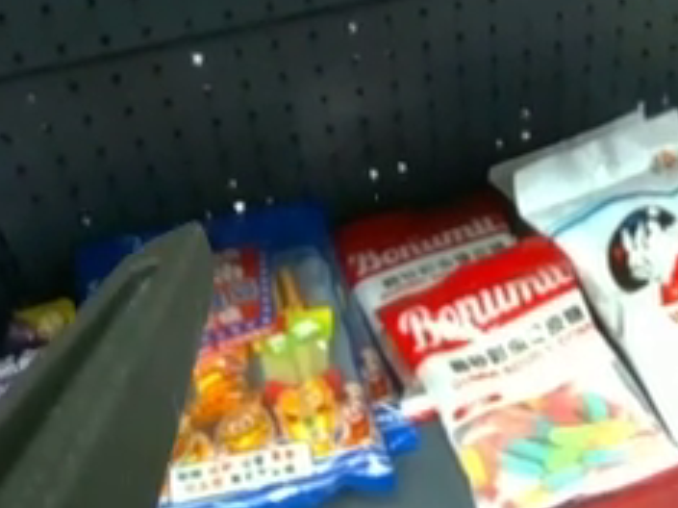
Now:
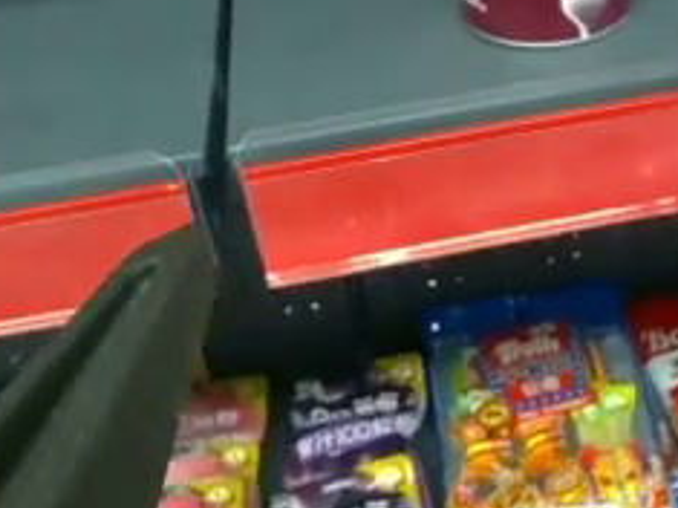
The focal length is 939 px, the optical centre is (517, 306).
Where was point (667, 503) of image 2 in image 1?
[367, 435]
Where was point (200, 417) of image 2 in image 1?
out of view
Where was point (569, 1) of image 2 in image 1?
out of view
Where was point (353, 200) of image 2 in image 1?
out of view
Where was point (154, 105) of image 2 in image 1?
out of view
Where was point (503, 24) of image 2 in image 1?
out of view
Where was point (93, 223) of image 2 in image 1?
out of view
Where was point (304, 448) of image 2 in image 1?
out of view
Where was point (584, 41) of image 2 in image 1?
out of view
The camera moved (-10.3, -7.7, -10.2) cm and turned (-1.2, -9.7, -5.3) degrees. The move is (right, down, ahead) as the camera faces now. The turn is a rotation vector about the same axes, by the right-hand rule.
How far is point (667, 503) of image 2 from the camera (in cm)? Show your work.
In image 1: (367, 435)
Lens distortion: small
With the camera's turn undone = (367, 435) rotated by (1.2, 9.7, 5.3) degrees = (517, 407)
Disparity in x = 517 - 667 = -150 px
Pixels from centre = 517 - 517 = 0 px
Depth = (focal length * move right - pixels from centre * move ahead) / disparity = (939 * (-10.3) - 0 * (-10.2)) / (-150) = (-9671.7 - 0) / (-150) = -9671.7 / (-150) = 64.5 cm
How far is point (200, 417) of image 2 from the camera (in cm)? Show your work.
In image 1: out of view, so can't triangulate
Depth ~ 73.1 cm
